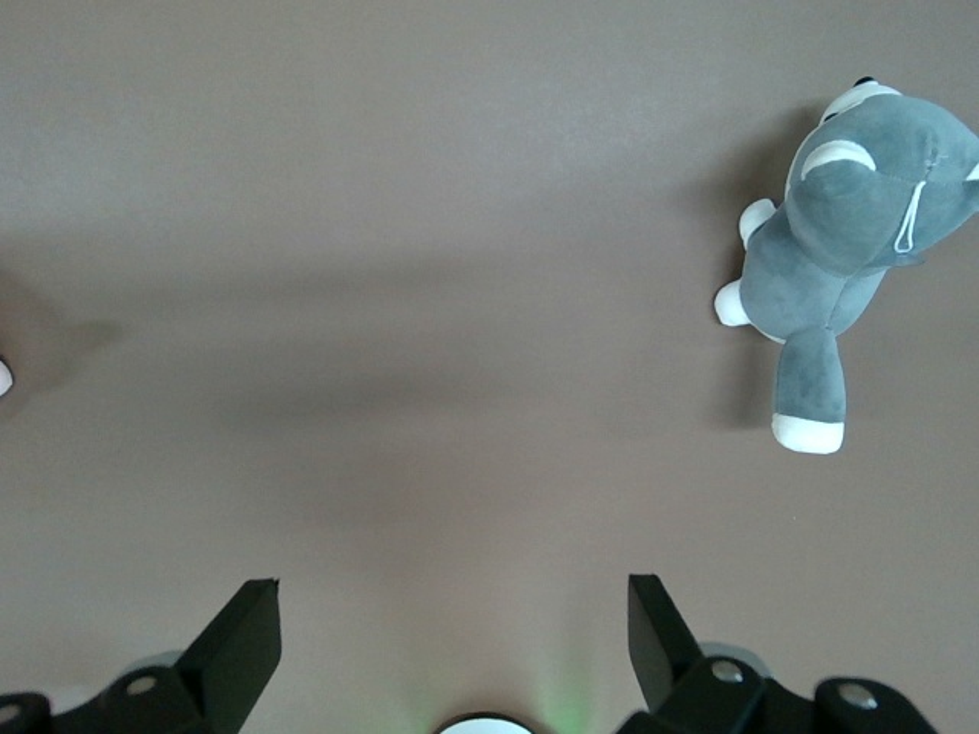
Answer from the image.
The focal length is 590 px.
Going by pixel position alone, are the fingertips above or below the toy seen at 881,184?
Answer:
Below.
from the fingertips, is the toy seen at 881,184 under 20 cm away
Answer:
No.
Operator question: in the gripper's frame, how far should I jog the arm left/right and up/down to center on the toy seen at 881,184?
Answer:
Right by 25.6 cm; up by 15.1 cm.
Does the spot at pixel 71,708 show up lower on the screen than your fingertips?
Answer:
Yes.
